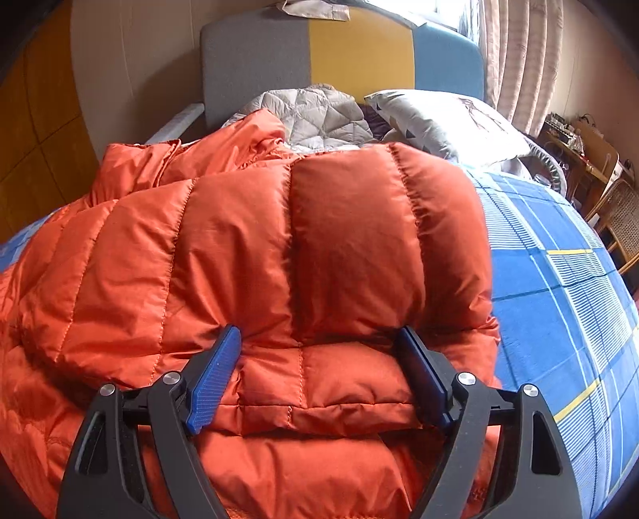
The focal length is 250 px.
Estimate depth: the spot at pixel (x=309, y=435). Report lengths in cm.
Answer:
8.3 centimetres
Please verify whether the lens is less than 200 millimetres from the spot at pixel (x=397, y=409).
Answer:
yep
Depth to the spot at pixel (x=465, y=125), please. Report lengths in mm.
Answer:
467 millimetres
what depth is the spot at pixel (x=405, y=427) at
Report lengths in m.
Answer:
0.075 metres
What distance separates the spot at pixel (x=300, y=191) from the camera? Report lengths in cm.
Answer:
12.3 centimetres
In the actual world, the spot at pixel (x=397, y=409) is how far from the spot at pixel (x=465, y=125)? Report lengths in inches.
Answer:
25.9 inches
